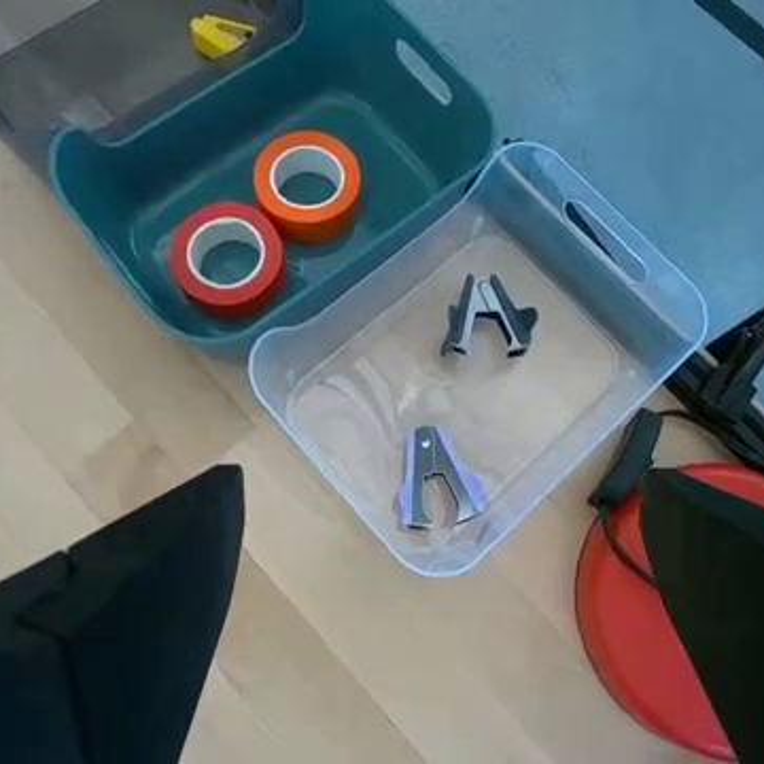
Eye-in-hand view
To push the purple staple remover seen at 433,463 away from the orange tape roll seen at 300,151, should I put my hand on the left or right side of the purple staple remover seen at 433,463, as seen from the camera?
=> left
Taking leftward in the camera view as positive, is the sideways position of the orange tape roll seen at 300,151 minus that of the gripper negative or positive?
=> positive
After mirroring the image horizontally, which of the two has the larger x coordinate, the purple staple remover seen at 433,463 or the red tape roll seen at 230,221?
=> the red tape roll
If the gripper ignored the item closer to the image's top edge, which of the orange tape roll seen at 300,151 or the purple staple remover seen at 433,463 would it pick?
=> the purple staple remover
Measured horizontally, which side edge of the photo is a longer distance from the red tape roll seen at 230,221: left or right?
=> right
